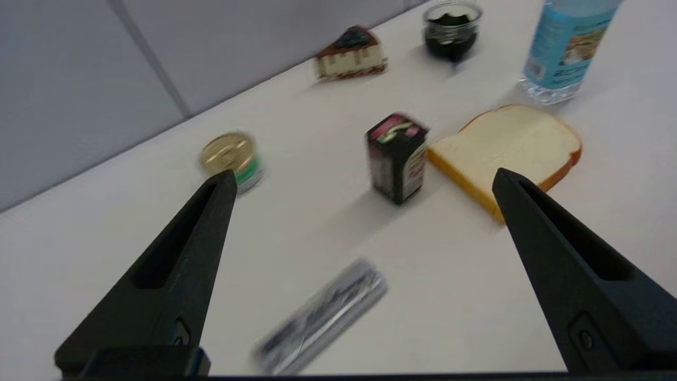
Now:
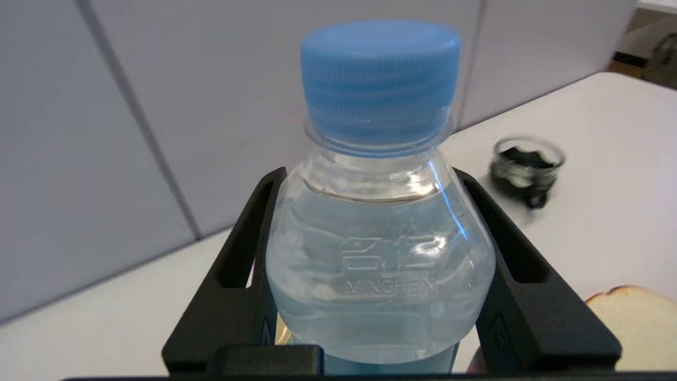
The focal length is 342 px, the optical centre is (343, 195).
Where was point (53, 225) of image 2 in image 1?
[70, 102]
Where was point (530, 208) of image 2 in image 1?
[454, 64]
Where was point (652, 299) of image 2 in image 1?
[526, 111]
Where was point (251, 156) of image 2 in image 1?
[213, 39]
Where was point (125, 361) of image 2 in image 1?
[142, 196]
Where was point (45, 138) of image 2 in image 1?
[45, 25]
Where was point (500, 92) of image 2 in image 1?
out of view
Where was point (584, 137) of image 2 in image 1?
[522, 1]
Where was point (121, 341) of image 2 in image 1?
[138, 186]
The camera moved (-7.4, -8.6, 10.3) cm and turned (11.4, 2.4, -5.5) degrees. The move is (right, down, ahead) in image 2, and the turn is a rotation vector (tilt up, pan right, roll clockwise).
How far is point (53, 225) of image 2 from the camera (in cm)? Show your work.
Match in image 1: (70, 102)
Lens distortion: small
Without the rotation = (70, 102) rotated by (-11.4, -2.4, 5.5) degrees = (65, 144)
Disparity in y = 144 - 225 = -81 px
Pixels from centre = 144 - 195 = -51 px
Depth = (focal length * move down - pixels from centre * move ahead) / disparity = (342 * (-8.6) - (-51) * 10.3) / (-81) = (-2941.2 - (-525.3)) / (-81) = -2415.9 / (-81) = 29.8 cm
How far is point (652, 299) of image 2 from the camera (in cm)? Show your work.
Match in image 1: (526, 111)
Lens distortion: small
Without the rotation = (526, 111) rotated by (-11.4, -2.4, 5.5) degrees = (508, 198)
Disparity in x = 508 - 652 = -144 px
Pixels from centre = 508 - 343 = 165 px
Depth = (focal length * move right - pixels from centre * move ahead) / disparity = (342 * (-7.4) - 165 * 10.3) / (-144) = (-2530.8 - 1699.5) / (-144) = -4230.3 / (-144) = 29.4 cm
